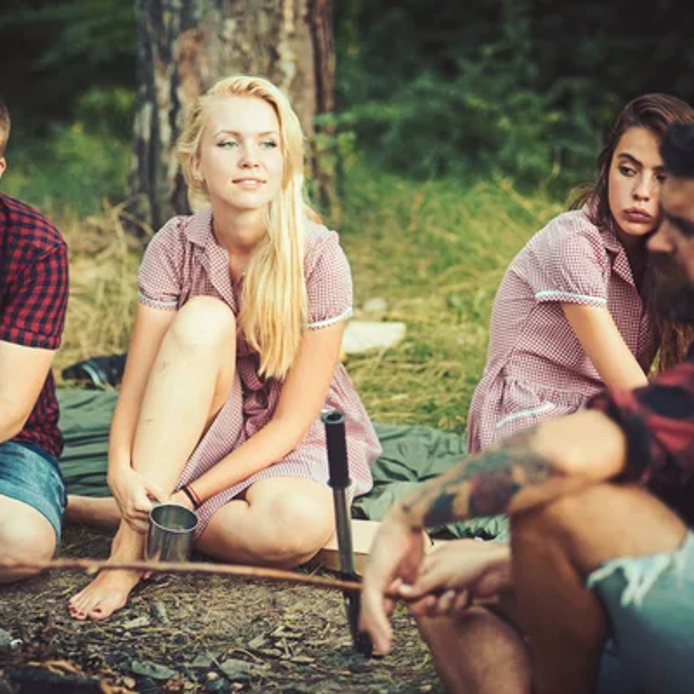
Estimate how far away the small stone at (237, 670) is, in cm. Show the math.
Edge pixels: (218, 666), (251, 671)
True size ≈ 7.2 cm
Size in pixels = √((251 − 218)² + (671 − 666)²) = 33 px
Focal length ≈ 1210 px
Distance = focal length × true size / size in pixels = 1210 × 7.2 / 33 = 264.0 cm
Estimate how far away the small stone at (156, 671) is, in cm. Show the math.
Edge pixels: (130, 663), (176, 675)
True size ≈ 9.9 cm
Size in pixels = √((176 − 130)² + (675 − 663)²) = 48 px
Distance = focal length × true size / size in pixels = 1210 × 9.9 / 48 = 249.6 cm
